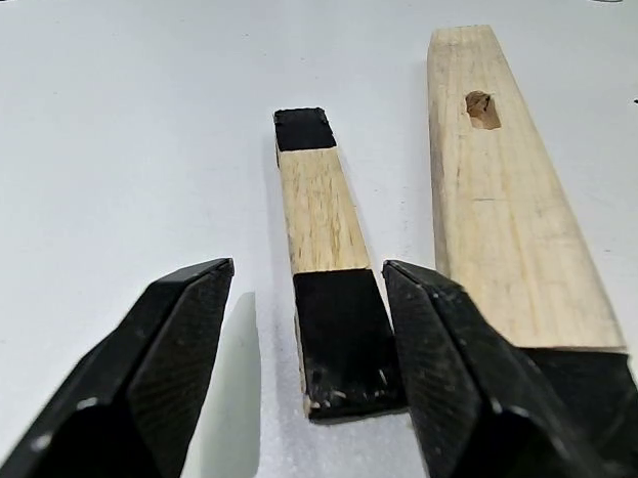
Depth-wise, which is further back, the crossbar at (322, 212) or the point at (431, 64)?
the point at (431, 64)
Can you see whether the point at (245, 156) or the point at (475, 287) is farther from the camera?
the point at (245, 156)
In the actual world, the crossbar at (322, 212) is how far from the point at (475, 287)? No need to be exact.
about 6cm
